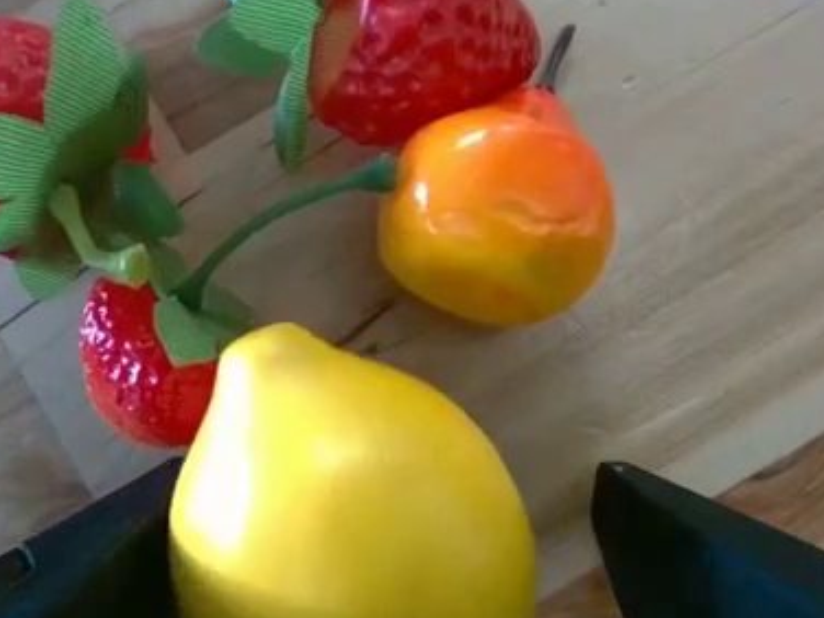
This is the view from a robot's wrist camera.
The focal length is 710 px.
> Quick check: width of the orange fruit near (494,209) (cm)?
2.9
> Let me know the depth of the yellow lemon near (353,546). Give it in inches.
2.8
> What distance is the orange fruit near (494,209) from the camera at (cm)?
8.3
